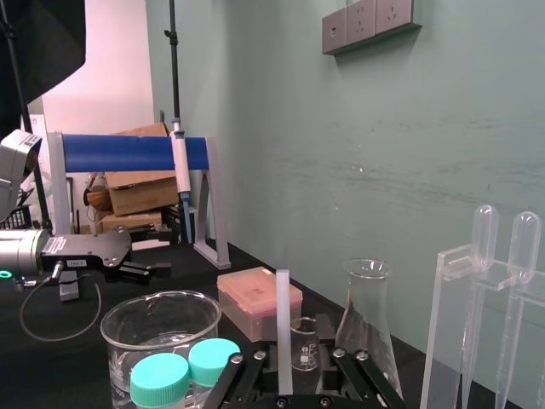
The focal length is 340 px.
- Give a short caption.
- Robot gripper among lab glassware
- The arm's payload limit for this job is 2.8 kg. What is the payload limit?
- The payload limit is 2.8 kg.
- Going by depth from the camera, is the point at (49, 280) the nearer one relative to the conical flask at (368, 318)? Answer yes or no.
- No.
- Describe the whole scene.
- A black-covered table holds lab glassware, including a large beaker, a conical flask and tubes in a clear rack, along with turquoise-capped containers and a pinkish-orange plastic box. A black gripper is at the bottom edge, and another robot arm reaches in from the left. Behind them are a pale green wall with sockets, a blue-barred frame and cardboard boxes.
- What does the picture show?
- It shows a robot workspace with glassware and turquoise-capped containers on a black table beside a pale green wall.
